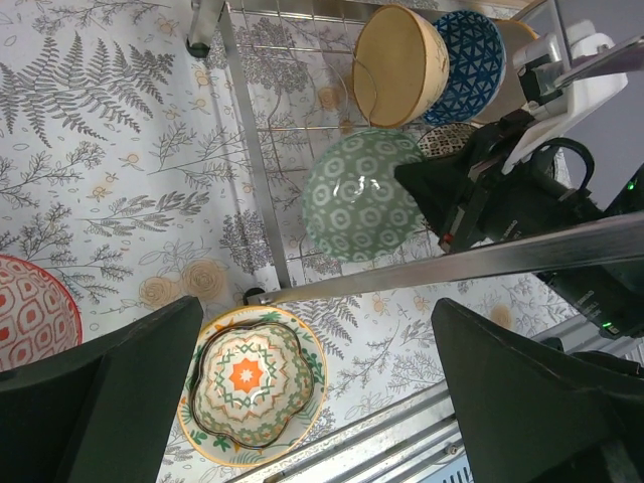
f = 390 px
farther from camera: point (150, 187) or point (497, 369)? Point (150, 187)
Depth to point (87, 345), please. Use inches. 3.5 inches
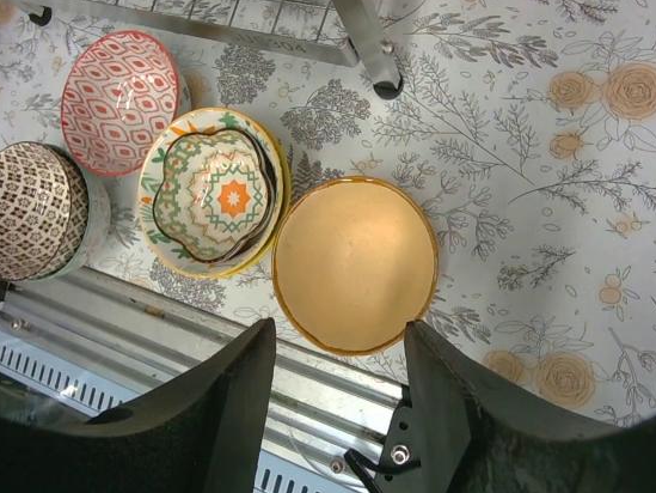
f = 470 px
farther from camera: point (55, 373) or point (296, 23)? Point (55, 373)
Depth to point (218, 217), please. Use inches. 14.7 inches
